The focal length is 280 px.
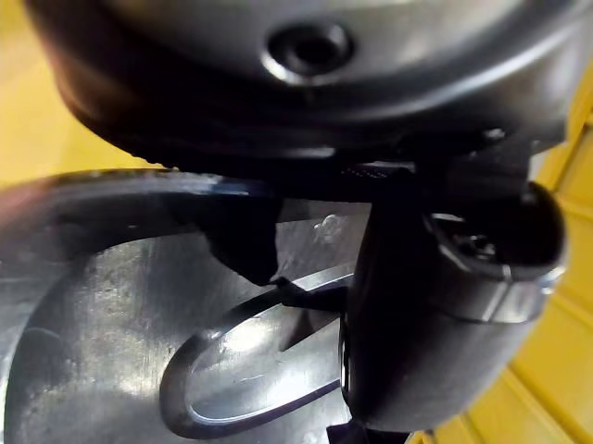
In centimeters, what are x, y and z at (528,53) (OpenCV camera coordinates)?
(3.7, -3.1, 4.6)

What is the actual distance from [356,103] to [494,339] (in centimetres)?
5.0

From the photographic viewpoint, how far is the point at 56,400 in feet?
0.245

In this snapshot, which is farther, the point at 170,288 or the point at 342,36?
the point at 170,288

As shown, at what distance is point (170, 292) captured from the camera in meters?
0.097

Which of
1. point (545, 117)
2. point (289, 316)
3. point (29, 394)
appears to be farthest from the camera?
point (289, 316)

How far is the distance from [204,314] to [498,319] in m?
0.100

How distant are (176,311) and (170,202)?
0.173ft

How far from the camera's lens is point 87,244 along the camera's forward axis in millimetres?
65

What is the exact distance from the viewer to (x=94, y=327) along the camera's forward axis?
0.273 feet

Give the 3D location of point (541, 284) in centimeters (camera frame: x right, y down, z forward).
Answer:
(3.7, 0.8, 4.3)

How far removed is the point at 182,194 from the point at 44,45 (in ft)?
0.112

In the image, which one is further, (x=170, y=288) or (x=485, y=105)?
(x=170, y=288)

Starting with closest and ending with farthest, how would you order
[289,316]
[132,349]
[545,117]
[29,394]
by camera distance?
[545,117]
[29,394]
[132,349]
[289,316]

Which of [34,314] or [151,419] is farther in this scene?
[151,419]

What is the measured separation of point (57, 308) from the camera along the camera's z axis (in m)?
0.068

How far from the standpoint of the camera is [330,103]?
5.3 cm

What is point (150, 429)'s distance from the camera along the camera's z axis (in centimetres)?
10.5

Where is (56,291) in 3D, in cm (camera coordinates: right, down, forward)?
(-6.1, 1.3, 6.6)

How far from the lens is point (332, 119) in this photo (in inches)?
2.14

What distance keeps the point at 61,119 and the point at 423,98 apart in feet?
0.287

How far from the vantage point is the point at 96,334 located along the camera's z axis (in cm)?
8.4
